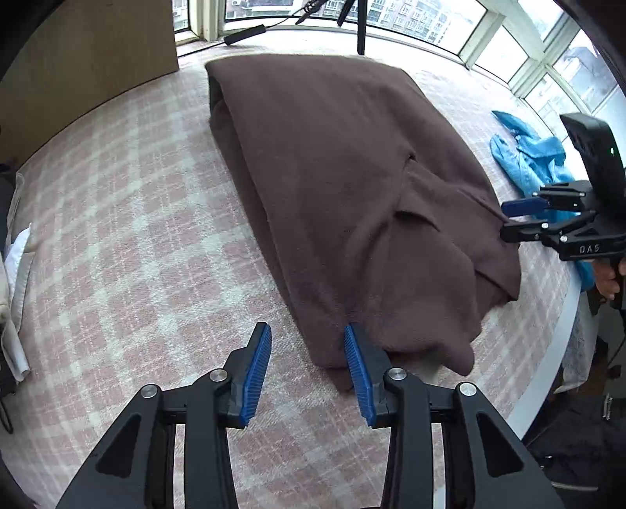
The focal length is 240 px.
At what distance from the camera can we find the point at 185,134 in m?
0.173

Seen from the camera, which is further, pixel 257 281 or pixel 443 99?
pixel 443 99

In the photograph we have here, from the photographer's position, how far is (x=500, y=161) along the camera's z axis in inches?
10.30

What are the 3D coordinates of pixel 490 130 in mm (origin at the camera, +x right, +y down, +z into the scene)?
(342, -254, 309)

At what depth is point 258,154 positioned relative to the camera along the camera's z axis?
132mm

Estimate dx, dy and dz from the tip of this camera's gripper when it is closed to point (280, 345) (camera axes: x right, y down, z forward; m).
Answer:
(-0.018, 0.013, 0.007)

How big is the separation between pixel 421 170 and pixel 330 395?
6.81 inches

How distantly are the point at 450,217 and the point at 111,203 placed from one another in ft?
0.893

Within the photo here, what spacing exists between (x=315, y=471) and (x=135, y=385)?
129 mm

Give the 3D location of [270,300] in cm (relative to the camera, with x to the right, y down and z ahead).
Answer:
(-2.4, 2.1, 14.5)

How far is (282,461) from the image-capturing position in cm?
11.3

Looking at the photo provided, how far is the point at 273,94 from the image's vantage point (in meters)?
0.136

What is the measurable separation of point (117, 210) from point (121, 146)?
3.22 inches

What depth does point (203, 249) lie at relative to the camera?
0.146 metres

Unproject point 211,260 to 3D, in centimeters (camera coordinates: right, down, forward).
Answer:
(-6.3, -0.2, 14.5)

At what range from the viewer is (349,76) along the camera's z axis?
0.534 ft

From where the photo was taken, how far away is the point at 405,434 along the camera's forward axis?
0.157 feet

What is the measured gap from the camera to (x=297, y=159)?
0.132m

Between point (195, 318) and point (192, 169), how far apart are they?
0.114 meters

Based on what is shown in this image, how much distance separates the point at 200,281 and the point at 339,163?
0.112 m

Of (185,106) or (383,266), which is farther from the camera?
(185,106)

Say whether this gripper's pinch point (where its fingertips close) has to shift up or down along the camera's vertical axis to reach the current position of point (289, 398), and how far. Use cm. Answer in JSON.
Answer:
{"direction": "down", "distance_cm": 4.5}

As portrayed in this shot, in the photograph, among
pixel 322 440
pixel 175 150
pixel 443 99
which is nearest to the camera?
pixel 322 440

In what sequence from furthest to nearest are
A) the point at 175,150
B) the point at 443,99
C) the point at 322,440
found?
the point at 443,99
the point at 175,150
the point at 322,440

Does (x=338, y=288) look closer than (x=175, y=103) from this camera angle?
Yes

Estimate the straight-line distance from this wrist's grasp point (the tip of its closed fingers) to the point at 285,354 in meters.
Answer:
0.025

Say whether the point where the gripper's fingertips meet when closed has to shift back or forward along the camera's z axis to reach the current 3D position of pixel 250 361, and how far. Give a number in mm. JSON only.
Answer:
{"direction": "back", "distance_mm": 48}
